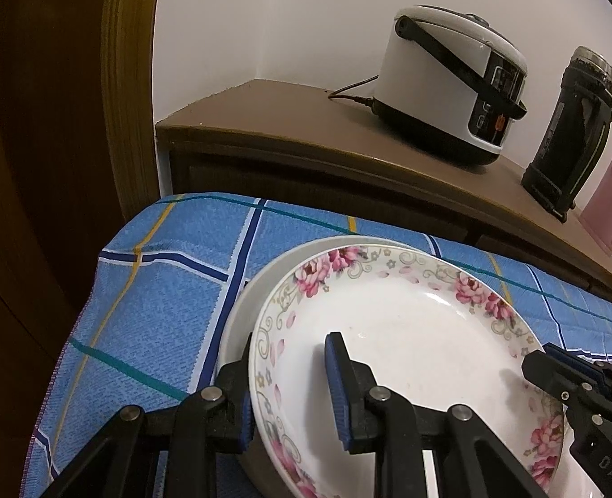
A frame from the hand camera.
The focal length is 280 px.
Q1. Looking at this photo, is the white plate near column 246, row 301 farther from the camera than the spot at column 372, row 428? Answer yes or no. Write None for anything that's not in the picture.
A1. yes

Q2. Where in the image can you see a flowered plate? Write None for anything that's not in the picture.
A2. column 398, row 346

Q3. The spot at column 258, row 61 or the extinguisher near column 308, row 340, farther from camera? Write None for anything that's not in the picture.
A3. None

